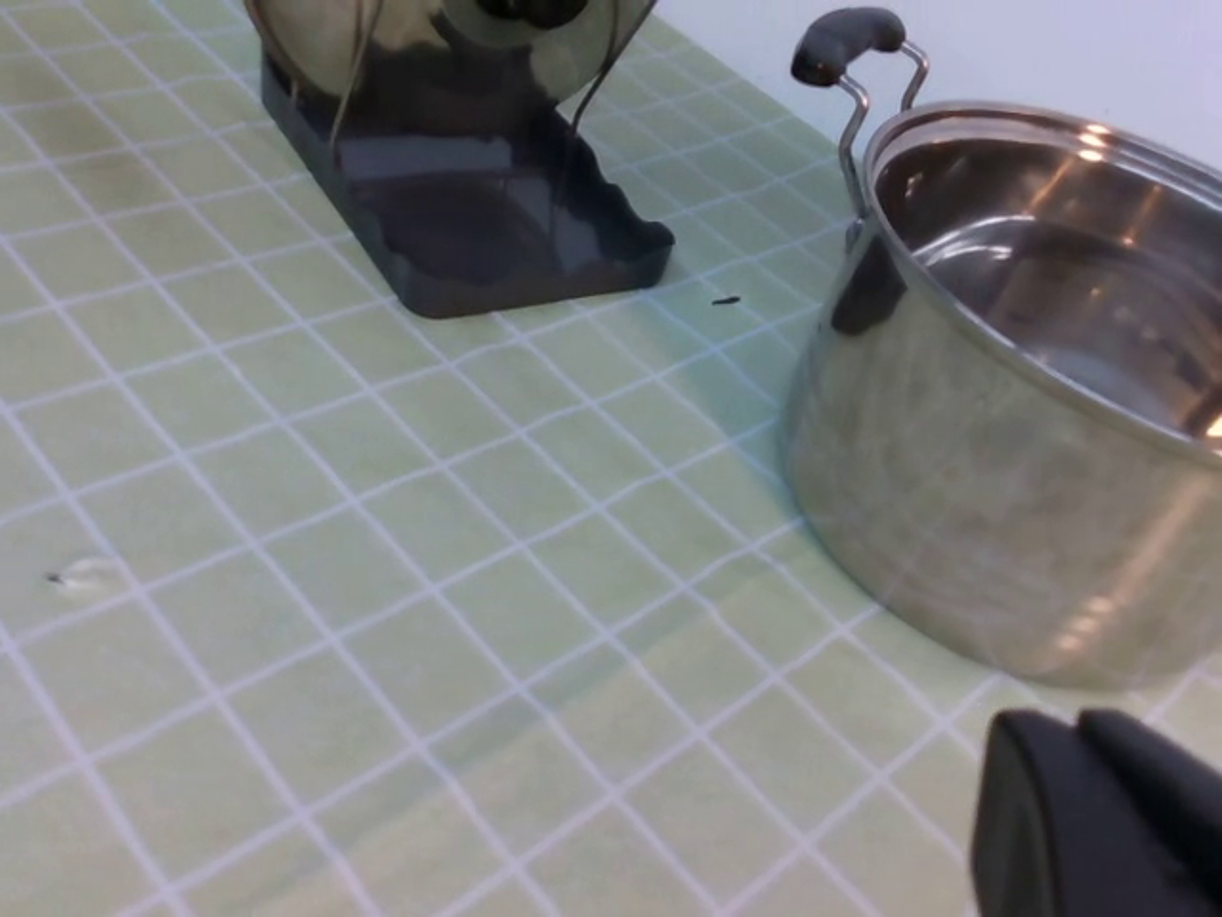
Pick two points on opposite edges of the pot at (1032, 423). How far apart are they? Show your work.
Real size: about 23.9 cm
Edge pixels: (1000, 104), (1000, 669)
Apparent size = 669 - 104 = 565 px
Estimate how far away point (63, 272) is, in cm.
47.8
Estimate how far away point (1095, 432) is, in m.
0.370
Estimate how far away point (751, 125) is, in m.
0.731
